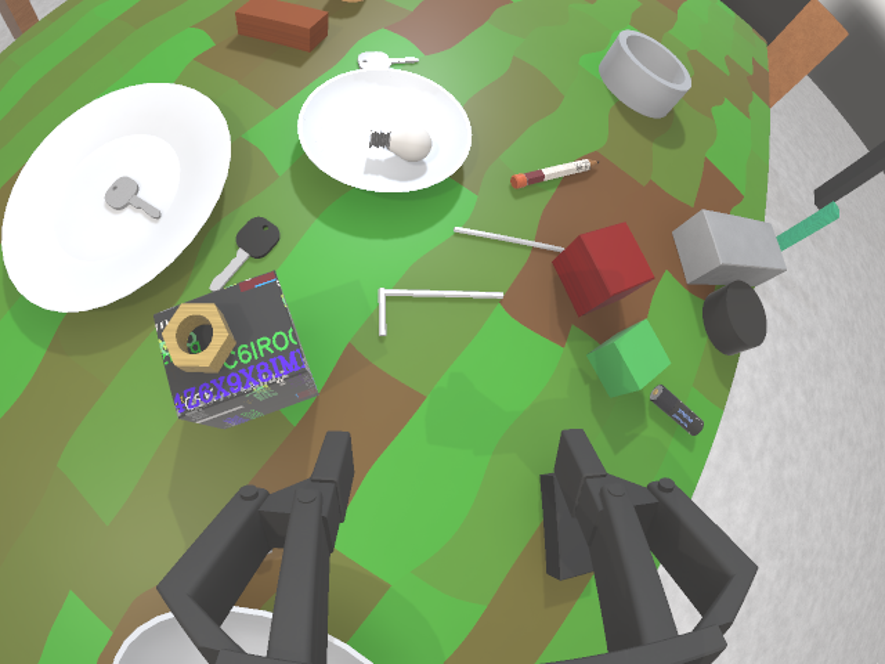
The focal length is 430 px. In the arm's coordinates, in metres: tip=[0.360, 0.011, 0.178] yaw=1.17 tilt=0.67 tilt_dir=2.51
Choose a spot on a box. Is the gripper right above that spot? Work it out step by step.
Box: at (249, 365)
Going straight down, the gripper lands at: (403, 453)
Offset right in the image ≈ -0.075 m
Offset up in the image ≈ 0.033 m
Image right, in the arm's axes = (cos(yaw), sin(yaw)) = (cos(1.17), sin(1.17)) = (0.390, 0.921)
Image up, in the arm's axes = (-sin(yaw), cos(yaw)) = (-0.921, 0.390)
Move = offset right * image right + offset up * image up = -0.075 * (0.390, 0.921) + 0.033 * (-0.921, 0.390) = (-0.060, -0.056) m
Target = tip + move = (0.360, 0.011) + (-0.060, -0.056) = (0.300, -0.045) m
Distance to move = sqrt((-0.060)^2 + (-0.056)^2) = 0.082 m
Lined up (within 0.02 m)? 0.082 >= 0.02, so no
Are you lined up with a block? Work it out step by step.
Block: at (562, 534)
Going straight down, the gripper lands at: (403, 453)
Offset right in the image ≈ 0.090 m
Offset up in the image ≈ -0.051 m
Image right, in the arm's axes = (cos(yaw), sin(yaw)) = (cos(1.17), sin(1.17)) = (0.390, 0.921)
Image up, in the arm's axes = (-sin(yaw), cos(yaw)) = (-0.921, 0.390)
Move = offset right * image right + offset up * image up = 0.090 * (0.390, 0.921) + (-0.051) * (-0.921, 0.390) = (0.082, 0.063) m
Target = tip + move = (0.360, 0.011) + (0.082, 0.063) = (0.442, 0.074) m
Distance to move = sqrt(0.082^2 + 0.063^2) = 0.103 m
Lined up (within 0.02 m)? 0.103 >= 0.02, so no
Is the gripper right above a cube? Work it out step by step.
Cube: at (629, 360)
Going straight down, the gripper lands at: (403, 453)
Offset right in the image ≈ 0.136 m
Offset up in the image ≈ 0.052 m
Image right, in the arm's axes = (cos(yaw), sin(yaw)) = (cos(1.17), sin(1.17)) = (0.390, 0.921)
Image up, in the arm's axes = (-sin(yaw), cos(yaw)) = (-0.921, 0.390)
Move = offset right * image right + offset up * image up = 0.136 * (0.390, 0.921) + 0.052 * (-0.921, 0.390) = (0.005, 0.146) m
Target = tip + move = (0.360, 0.011) + (0.005, 0.146) = (0.365, 0.157) m
Distance to move = sqrt(0.005^2 + 0.146^2) = 0.146 m
Lined up (within 0.02 m)? 0.146 >= 0.02, so no
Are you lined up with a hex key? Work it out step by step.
Hex key: at (430, 293)
Going straight down, the gripper lands at: (403, 453)
Offset right in the image ≈ 0.015 m
Offset up in the image ≈ 0.098 m
Image right, in the arm's axes = (cos(yaw), sin(yaw)) = (cos(1.17), sin(1.17)) = (0.390, 0.921)
Image up, in the arm's axes = (-sin(yaw), cos(yaw)) = (-0.921, 0.390)
Move = offset right * image right + offset up * image up = 0.015 * (0.390, 0.921) + 0.098 * (-0.921, 0.390) = (-0.084, 0.052) m
Target = tip + move = (0.360, 0.011) + (-0.084, 0.052) = (0.276, 0.063) m
Distance to move = sqrt((-0.084)^2 + 0.052^2) = 0.099 m
Lined up (within 0.02 m)? 0.099 >= 0.02, so no
